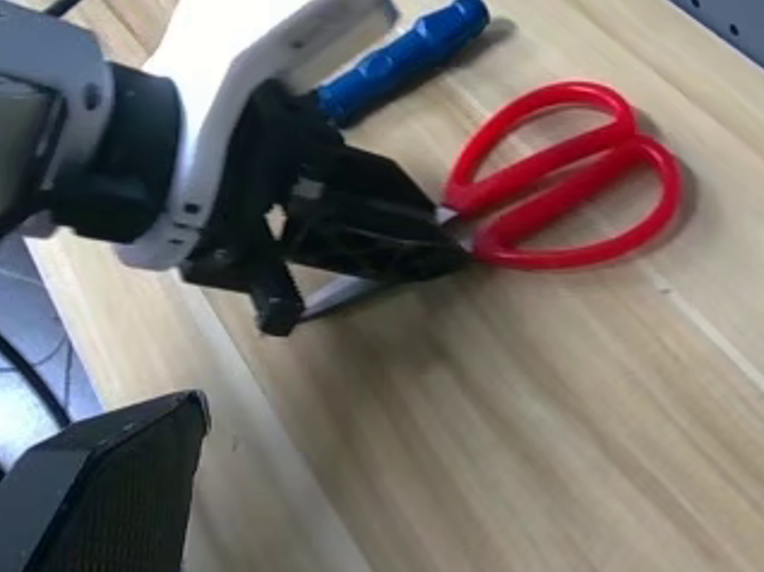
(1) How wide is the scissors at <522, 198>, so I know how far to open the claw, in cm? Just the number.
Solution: 8.5
